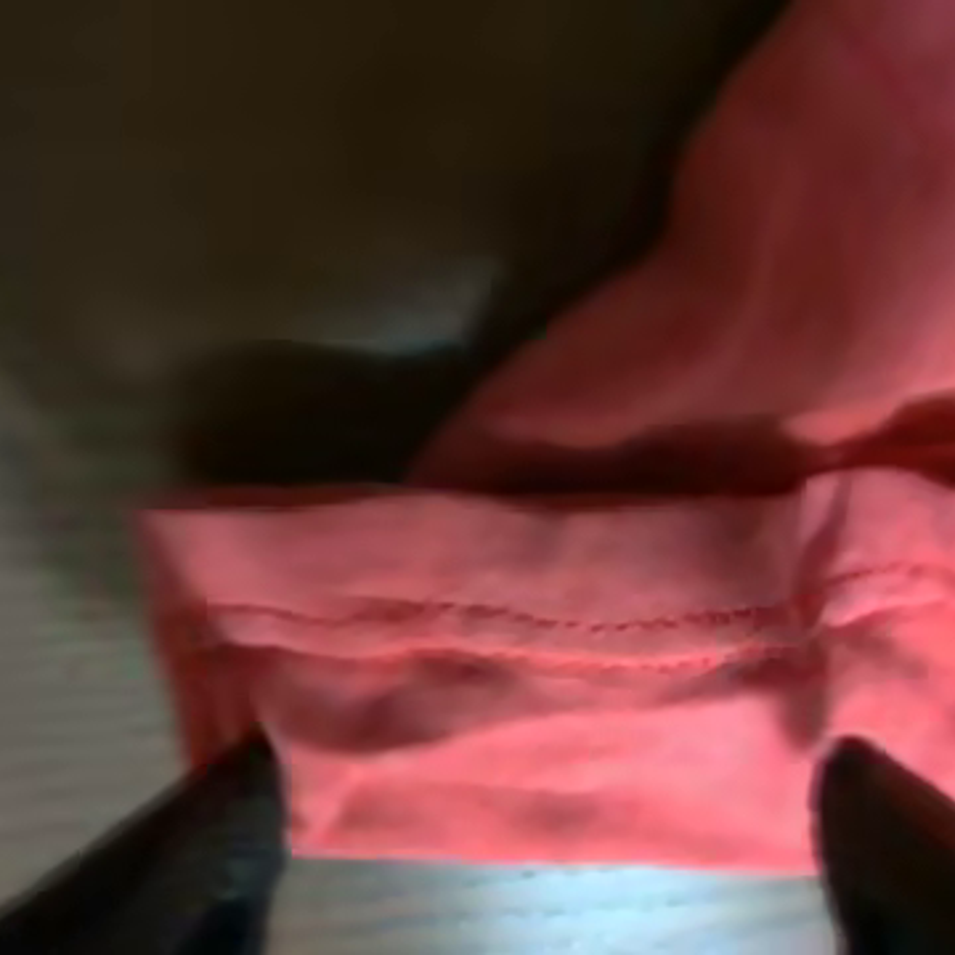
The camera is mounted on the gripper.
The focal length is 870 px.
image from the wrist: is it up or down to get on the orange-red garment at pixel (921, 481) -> up
